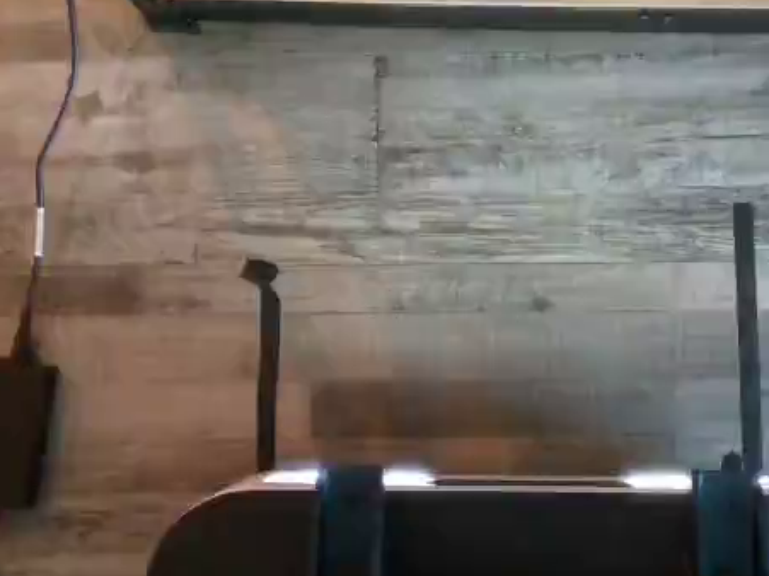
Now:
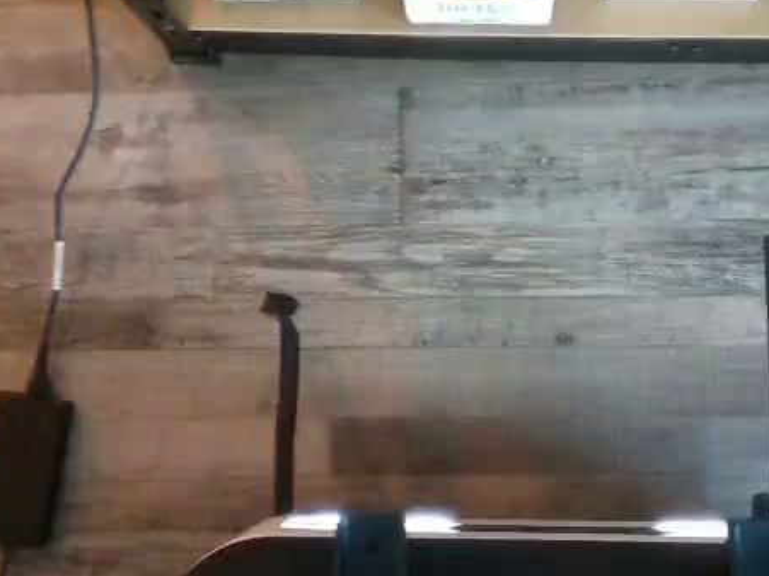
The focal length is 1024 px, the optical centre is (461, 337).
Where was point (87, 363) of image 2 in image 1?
[70, 329]
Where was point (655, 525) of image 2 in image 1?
[624, 479]
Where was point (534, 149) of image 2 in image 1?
[509, 118]
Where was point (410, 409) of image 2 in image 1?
[388, 373]
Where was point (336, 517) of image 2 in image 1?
[316, 471]
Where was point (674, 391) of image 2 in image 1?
[646, 354]
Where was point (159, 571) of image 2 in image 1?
[145, 531]
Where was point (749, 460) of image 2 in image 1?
[720, 422]
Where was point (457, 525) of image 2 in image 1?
[435, 480]
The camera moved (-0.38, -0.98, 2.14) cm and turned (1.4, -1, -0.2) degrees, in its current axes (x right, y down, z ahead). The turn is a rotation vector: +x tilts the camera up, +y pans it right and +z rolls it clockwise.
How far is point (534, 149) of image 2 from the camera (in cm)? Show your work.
In image 1: (509, 118)
Lens distortion: small
Without the rotation = (509, 118) rotated by (-1.4, 1, 0.2) degrees = (527, 144)
Parallax in x = 527 − 534 = -7 px, too small to triangulate
Estimated depth ≈ 97.2 cm
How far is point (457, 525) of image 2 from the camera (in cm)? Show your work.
In image 1: (435, 480)
Lens distortion: small
Without the rotation = (435, 480) rotated by (-1.4, 1, 0.2) degrees = (452, 505)
Parallax in y = 505 − 525 = -20 px
Pixels from centre = 505 − 337 = 168 px
Depth = (focal length × move down − pixels from centre × move ahead) ÷ parallax = (1024 × (-0.98) − 168 × 2.14) ÷ (-20) = (-1003.52 − 359.52) ÷ (-20) = -1363.04 ÷ (-20) = 68.2 cm
